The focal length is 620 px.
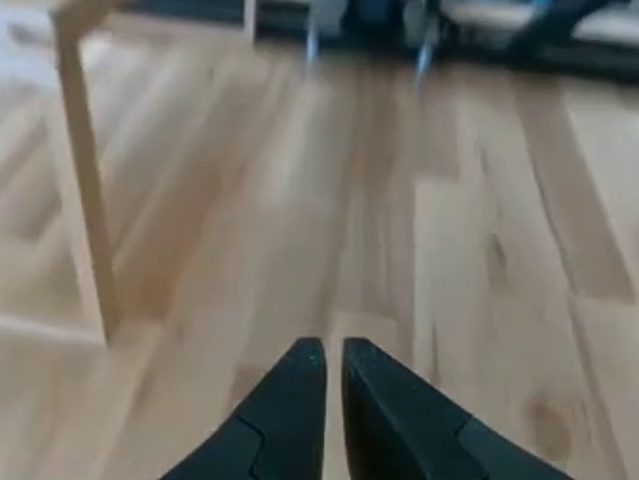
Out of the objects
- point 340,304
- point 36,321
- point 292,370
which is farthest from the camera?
point 340,304

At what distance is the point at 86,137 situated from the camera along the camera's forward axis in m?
0.241

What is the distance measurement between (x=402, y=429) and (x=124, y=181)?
1.227ft

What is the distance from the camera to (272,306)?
1.106 ft

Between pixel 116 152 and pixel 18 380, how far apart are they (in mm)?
202

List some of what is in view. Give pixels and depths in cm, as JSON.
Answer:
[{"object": "shelf leg", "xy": [82, 181], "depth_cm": 24.4}]

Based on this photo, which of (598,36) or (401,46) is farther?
(598,36)

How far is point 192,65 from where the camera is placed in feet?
1.810

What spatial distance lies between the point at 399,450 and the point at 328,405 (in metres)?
0.220

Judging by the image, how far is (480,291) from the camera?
14.35 inches

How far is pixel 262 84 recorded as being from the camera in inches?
21.20

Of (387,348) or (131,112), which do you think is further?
(131,112)

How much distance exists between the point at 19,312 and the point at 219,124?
0.228 metres

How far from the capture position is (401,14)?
59.4 cm

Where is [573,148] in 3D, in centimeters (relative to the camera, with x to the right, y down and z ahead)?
(20.2, -7.2, 50.4)

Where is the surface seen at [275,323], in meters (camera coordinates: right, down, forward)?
(-0.024, 0.045, 0.327)

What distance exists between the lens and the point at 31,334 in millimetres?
303

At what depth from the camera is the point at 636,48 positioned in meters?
0.633
